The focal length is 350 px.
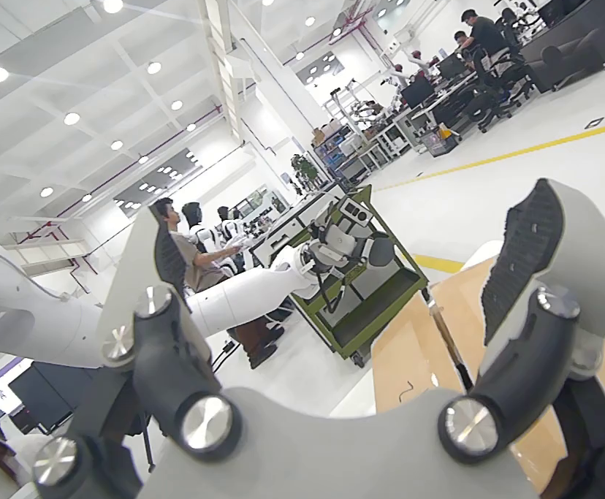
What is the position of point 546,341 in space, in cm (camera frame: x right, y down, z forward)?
(4.6, 1.8, 6.3)

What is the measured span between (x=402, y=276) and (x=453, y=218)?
0.883 metres

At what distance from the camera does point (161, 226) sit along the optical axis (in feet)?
0.372

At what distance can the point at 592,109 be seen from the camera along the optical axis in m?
2.329

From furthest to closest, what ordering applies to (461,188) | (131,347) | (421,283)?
1. (461,188)
2. (421,283)
3. (131,347)

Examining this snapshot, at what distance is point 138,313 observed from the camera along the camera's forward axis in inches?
3.53

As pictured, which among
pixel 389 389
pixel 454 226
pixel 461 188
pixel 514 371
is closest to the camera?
pixel 514 371

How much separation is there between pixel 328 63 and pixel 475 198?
13.401 feet

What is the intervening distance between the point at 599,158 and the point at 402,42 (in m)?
4.384

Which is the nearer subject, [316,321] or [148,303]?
[148,303]

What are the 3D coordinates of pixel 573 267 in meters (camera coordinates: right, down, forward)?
(0.059, 0.005, 0.069)

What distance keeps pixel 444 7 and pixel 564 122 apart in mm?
3526

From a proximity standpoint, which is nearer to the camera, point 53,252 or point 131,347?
point 131,347

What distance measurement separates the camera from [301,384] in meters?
2.422

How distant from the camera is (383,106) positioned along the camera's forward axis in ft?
17.372

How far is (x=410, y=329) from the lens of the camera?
0.495 m

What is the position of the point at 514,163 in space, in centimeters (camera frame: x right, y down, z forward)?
(177.4, -69.9, 266.1)

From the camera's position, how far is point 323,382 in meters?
2.254

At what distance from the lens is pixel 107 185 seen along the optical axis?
20.497 feet

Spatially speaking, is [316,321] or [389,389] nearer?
[389,389]

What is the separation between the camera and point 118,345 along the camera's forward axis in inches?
3.56

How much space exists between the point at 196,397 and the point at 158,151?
6916 mm

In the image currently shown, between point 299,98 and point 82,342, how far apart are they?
544.3cm
